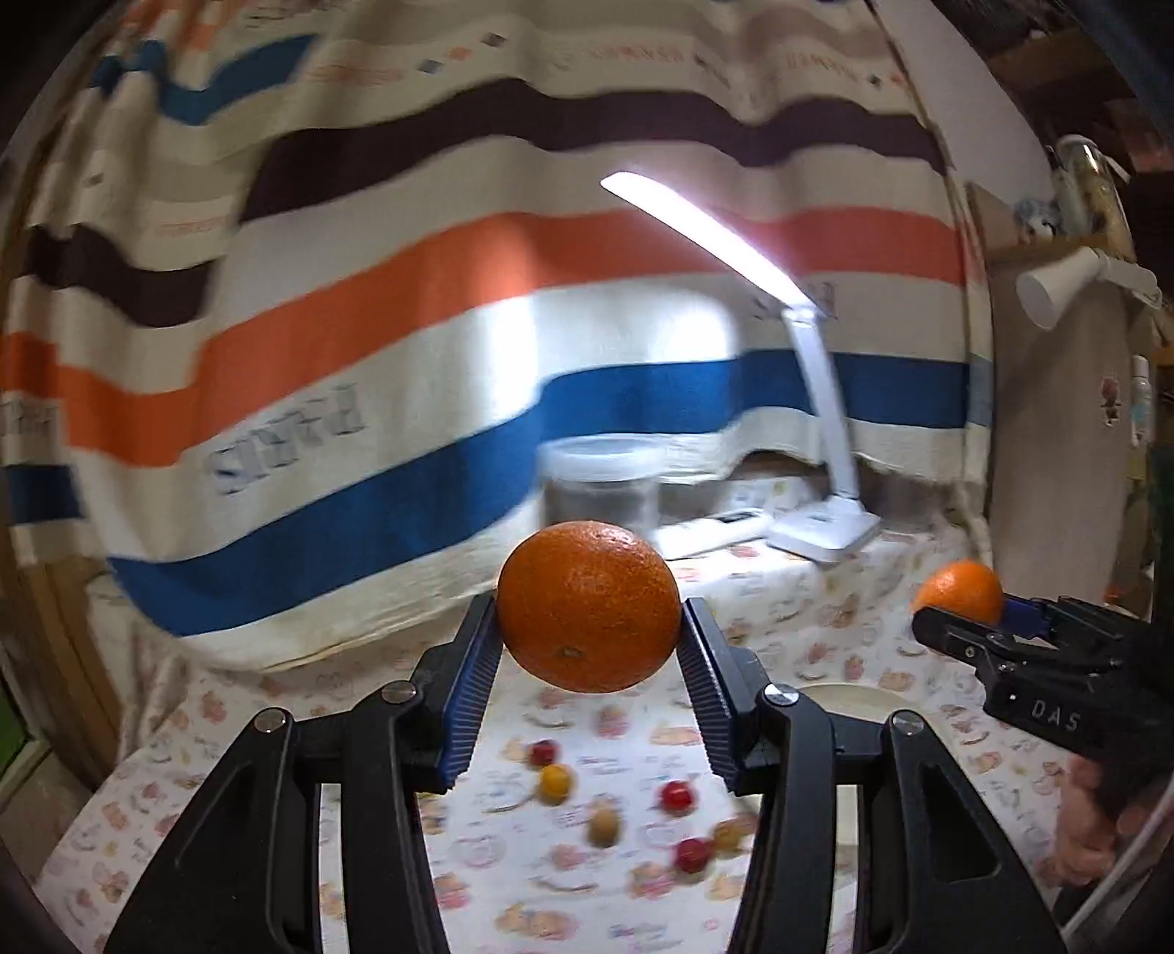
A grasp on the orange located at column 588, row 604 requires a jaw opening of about 0.046 meters.
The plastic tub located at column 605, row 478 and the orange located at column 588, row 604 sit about 0.236 meters from each other.
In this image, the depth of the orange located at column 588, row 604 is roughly 0.102 meters.
